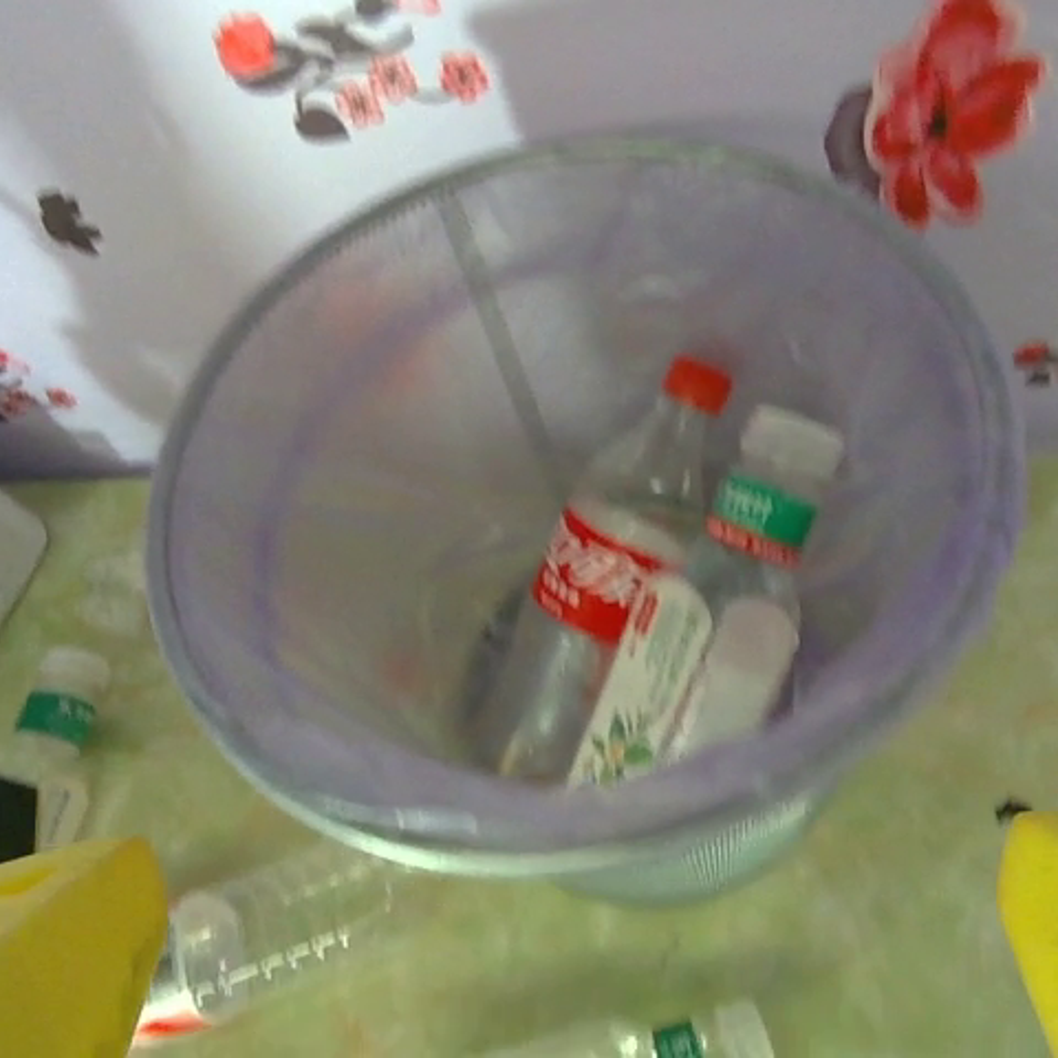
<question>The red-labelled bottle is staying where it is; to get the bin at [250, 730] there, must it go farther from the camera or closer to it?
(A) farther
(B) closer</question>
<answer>A</answer>
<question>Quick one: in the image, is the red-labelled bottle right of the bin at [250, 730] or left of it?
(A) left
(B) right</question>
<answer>B</answer>
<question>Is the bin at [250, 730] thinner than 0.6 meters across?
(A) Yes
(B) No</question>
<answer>A</answer>
